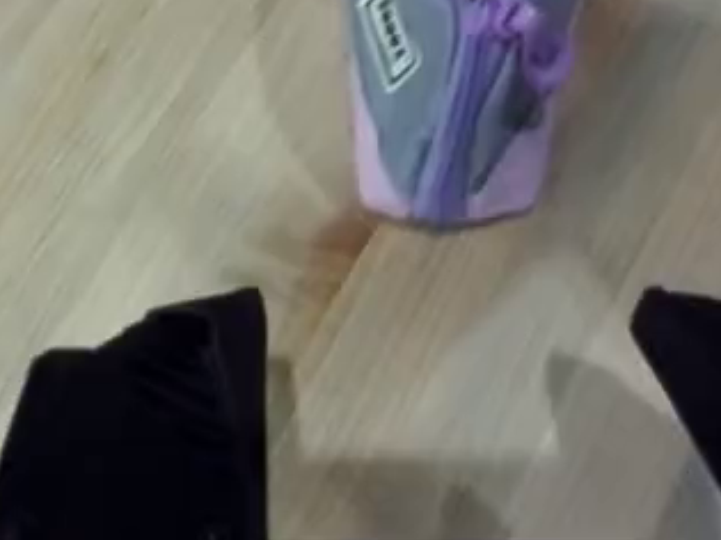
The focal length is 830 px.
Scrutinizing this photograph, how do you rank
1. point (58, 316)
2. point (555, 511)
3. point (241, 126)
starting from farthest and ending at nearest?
point (241, 126) → point (58, 316) → point (555, 511)

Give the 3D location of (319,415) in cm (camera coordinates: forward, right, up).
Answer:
(31.6, -1.6, -5.5)

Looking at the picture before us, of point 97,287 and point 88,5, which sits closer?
point 97,287

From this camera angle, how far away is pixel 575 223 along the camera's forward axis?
337 mm

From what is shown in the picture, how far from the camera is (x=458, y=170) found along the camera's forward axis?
290mm

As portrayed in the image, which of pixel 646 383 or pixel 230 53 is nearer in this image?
pixel 646 383

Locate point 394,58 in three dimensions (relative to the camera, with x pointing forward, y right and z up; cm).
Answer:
(30.1, 1.2, 7.6)

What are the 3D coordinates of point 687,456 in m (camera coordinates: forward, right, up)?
(0.312, 0.114, -0.066)

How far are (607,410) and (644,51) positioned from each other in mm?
149

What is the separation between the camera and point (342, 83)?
35.7 cm

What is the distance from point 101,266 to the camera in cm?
33.4

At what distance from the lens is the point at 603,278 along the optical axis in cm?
33.1

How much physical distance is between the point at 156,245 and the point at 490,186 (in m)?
0.135

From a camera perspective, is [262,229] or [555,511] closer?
[555,511]

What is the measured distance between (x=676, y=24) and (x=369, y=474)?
0.223m

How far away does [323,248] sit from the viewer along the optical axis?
1.101ft

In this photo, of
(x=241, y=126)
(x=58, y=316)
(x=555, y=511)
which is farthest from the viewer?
(x=241, y=126)

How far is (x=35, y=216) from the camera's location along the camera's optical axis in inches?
13.45

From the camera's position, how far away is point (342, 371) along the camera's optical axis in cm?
32.1

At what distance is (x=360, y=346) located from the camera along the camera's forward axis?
1.063 ft

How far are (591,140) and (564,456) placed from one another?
0.125 metres

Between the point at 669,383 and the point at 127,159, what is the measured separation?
24.0cm

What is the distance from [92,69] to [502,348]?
213 mm
